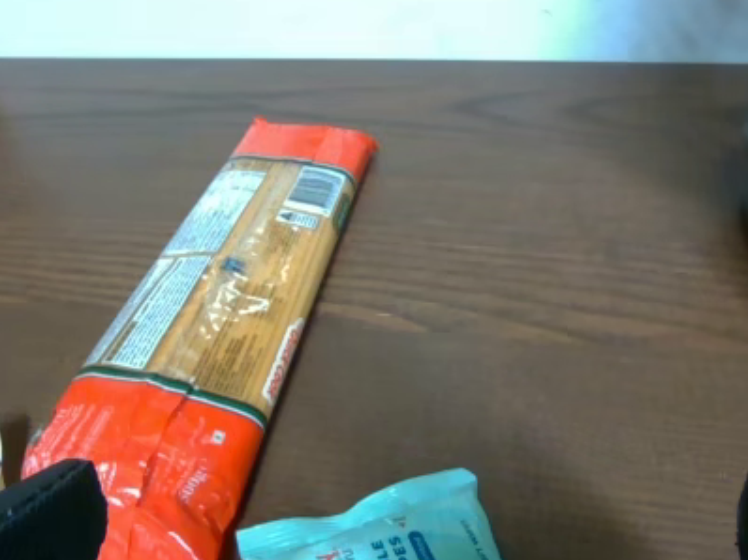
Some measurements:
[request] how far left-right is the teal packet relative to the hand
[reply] right 0.1 in
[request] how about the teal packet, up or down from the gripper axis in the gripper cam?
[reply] down
